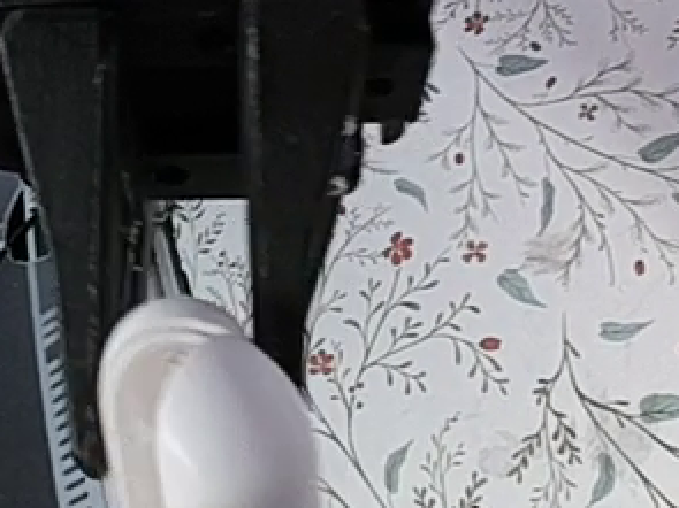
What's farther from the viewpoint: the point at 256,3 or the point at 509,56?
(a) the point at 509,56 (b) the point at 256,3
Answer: (a) the point at 509,56
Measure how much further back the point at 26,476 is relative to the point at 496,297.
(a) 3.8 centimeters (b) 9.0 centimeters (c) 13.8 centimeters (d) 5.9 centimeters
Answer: (b) 9.0 centimeters
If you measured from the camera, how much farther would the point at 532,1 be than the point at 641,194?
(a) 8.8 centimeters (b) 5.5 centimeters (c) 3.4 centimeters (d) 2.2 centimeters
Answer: (a) 8.8 centimeters
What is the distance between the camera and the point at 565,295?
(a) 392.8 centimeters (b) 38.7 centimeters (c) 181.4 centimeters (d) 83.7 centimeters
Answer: (b) 38.7 centimeters
